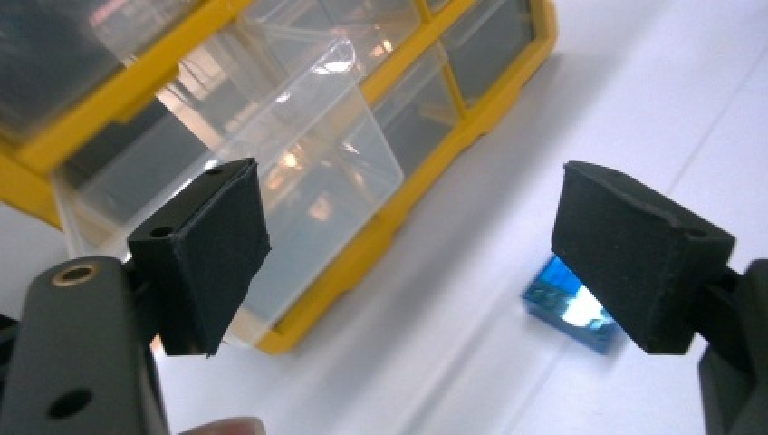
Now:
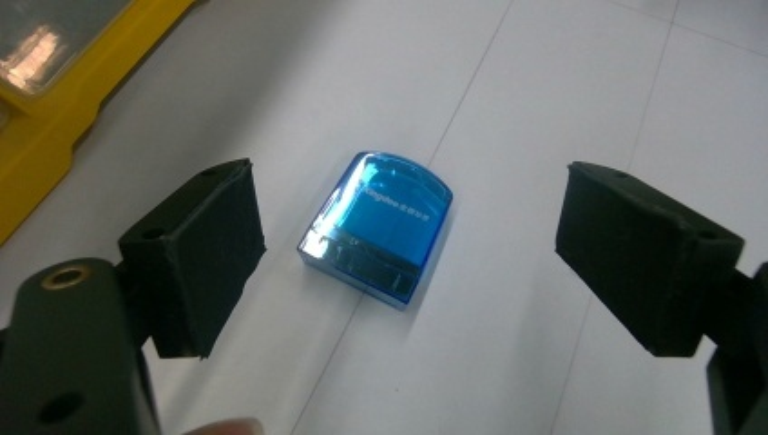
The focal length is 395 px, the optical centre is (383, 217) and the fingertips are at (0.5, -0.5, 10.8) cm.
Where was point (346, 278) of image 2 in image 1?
[558, 321]
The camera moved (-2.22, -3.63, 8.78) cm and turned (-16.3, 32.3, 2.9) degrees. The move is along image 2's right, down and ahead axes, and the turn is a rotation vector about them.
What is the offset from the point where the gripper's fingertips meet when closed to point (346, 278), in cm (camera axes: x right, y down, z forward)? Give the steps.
Same point in image 1: (558, 321)
Lens distortion: small
Corrected for the turn = (558, 321) rotated by (16.3, -32.3, -2.9) degrees = (324, 198)
Parallax in y = 198 − 278 = -80 px
Pixels from centre = 198 − 217 = -19 px
Depth = (focal length × move down − pixels from centre × move ahead) / parallax = (395 × (-3.63) − (-19) × 8.78) / (-80) = (-1433.85 − (-166.82)) / (-80) = -1267.03 / (-80) = 15.8 cm
Right of the camera = (x − centre x) × depth / focal length = (346 − 383) × 15.8 / 395 = -1.5 cm
Down from the camera = (y − centre y) × depth / focal length = (278 − 217) × 15.8 / 395 = 2.4 cm
From the fingertips = (right, down, depth) − fingertips = (-1.5, 2.4, 15.8) − (0.5, -0.5, 10.8) = (-2.0, 2.9, 5.0) cm
Between the fingers? no
